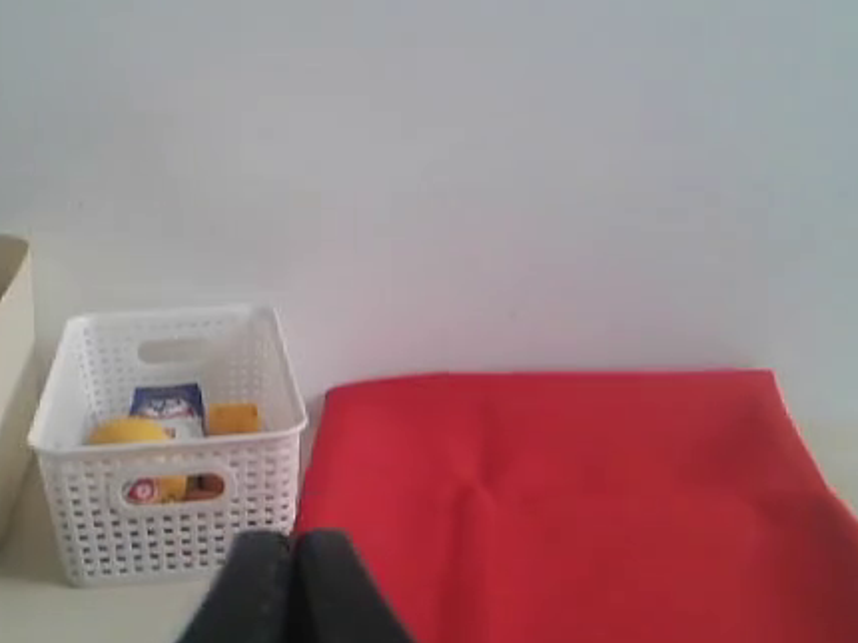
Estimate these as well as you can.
lens-to-big bright red cloth distance (inches) = 21
the white lattice basket depth (inches) = 20
the white lattice basket - width (inches) = 5
dist the white lattice basket at (100, 528) to the big bright red cloth at (591, 566) (inches) = 10
